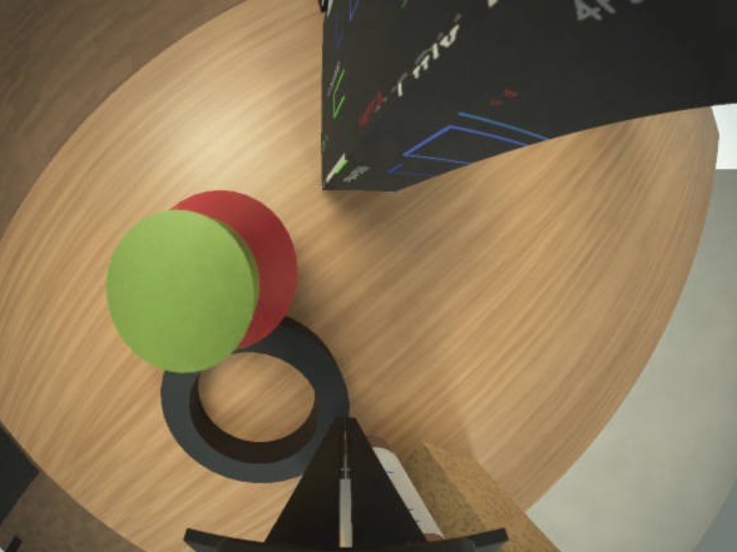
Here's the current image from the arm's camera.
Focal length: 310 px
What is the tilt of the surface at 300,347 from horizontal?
About 0 deg
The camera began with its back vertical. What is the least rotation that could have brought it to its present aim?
About 73 deg
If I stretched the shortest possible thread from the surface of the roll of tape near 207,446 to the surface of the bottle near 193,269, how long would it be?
About 6mm
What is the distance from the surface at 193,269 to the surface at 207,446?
About 154mm
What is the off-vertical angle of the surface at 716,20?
About 0 deg
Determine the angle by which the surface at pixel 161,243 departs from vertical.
About 90 deg
